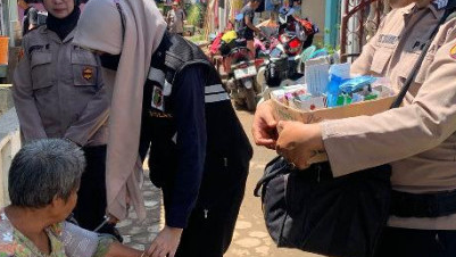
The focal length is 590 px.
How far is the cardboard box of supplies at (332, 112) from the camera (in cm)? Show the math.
Opposite edges: (272, 111), (389, 109)
True size ≈ 30.6 cm
Size in the image = √((389 − 272)² + (111 − 109)²) = 117 px
Distance from the camera = focal length × true size ÷ size in the image = 590 × 30.6 ÷ 117 = 154.3 cm
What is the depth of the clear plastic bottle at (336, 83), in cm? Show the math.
Opposite edges: (341, 63), (334, 106)
True size ≈ 12.3 cm
Size in the image = √((341 − 334)² + (106 − 63)²) = 44 px
Distance from the camera = focal length × true size ÷ size in the image = 590 × 12.3 ÷ 44 = 164.9 cm
